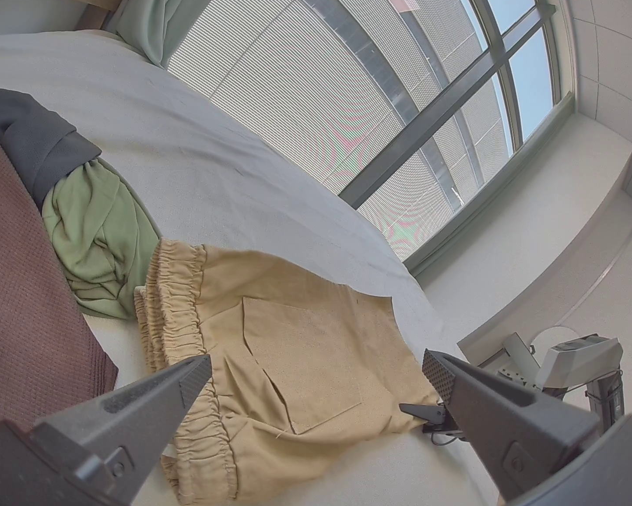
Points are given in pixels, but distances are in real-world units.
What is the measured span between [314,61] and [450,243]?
71.22 inches

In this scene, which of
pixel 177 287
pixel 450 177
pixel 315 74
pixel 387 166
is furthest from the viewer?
pixel 450 177

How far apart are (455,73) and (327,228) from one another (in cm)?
141.5

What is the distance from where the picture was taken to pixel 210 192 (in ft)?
1.066

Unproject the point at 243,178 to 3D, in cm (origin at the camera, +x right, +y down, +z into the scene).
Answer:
(-15.7, -15.9, 46.3)

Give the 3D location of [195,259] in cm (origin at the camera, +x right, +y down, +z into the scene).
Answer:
(-8.2, 0.5, 14.3)

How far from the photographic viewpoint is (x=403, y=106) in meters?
1.180

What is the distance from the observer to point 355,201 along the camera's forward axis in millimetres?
1464

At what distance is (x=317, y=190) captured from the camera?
3.261 feet

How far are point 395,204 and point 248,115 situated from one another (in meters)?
1.177

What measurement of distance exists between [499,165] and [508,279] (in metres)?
1.036

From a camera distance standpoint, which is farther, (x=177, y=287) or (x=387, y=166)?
(x=387, y=166)

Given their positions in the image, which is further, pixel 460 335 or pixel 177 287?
pixel 460 335

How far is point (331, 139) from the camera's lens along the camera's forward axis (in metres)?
1.215

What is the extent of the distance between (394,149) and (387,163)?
100 mm

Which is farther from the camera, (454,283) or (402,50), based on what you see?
(454,283)

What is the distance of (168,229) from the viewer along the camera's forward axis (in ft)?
0.705

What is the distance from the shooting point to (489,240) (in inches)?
65.93

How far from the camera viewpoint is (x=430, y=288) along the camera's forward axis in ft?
6.435

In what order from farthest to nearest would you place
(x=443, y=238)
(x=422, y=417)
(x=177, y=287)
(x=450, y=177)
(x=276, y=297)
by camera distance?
(x=443, y=238)
(x=450, y=177)
(x=422, y=417)
(x=276, y=297)
(x=177, y=287)

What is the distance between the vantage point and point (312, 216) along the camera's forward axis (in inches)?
25.53

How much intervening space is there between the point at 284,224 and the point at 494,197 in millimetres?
2090

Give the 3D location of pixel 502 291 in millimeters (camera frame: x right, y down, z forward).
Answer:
(1521, 323, 1523)
